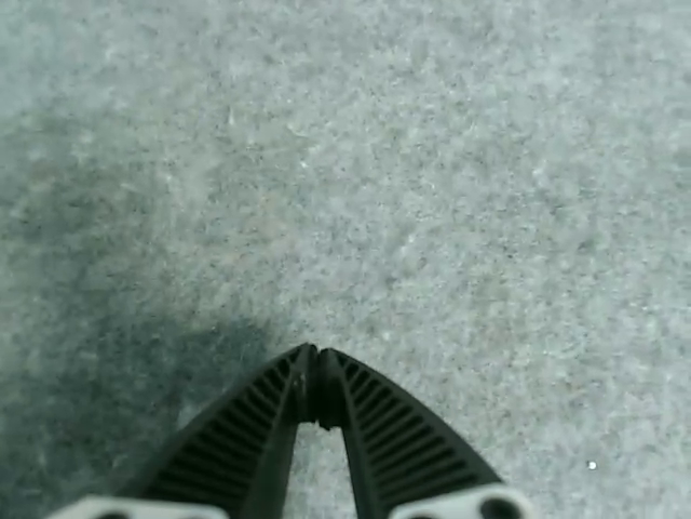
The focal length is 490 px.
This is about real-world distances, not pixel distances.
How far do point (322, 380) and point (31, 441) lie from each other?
9.5cm

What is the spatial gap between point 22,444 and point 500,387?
5.78 inches

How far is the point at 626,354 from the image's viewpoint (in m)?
0.159

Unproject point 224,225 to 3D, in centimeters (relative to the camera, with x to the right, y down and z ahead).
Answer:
(-4.6, -1.2, 16.7)

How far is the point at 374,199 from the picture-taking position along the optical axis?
17.2cm

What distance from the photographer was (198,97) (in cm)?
18.3

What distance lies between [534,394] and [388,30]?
0.149 metres

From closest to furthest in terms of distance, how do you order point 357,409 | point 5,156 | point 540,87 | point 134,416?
point 357,409 < point 134,416 < point 5,156 < point 540,87

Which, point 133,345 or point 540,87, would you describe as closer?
point 133,345

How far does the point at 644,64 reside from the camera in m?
0.199

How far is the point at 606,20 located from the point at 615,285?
0.388 feet

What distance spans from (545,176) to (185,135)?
0.132 meters

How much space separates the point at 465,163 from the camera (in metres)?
0.179

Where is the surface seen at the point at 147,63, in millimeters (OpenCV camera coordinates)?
(-81, -75, 187)

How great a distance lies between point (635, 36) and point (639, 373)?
0.459ft

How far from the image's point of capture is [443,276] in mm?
164

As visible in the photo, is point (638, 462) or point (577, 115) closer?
point (638, 462)

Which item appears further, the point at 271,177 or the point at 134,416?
the point at 271,177

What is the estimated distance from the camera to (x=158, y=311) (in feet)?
0.518

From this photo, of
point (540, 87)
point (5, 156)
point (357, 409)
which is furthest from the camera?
point (540, 87)

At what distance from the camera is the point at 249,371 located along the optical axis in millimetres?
154

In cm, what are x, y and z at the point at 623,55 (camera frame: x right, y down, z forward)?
(10.9, -8.4, 20.0)

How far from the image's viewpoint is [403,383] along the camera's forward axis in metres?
0.155
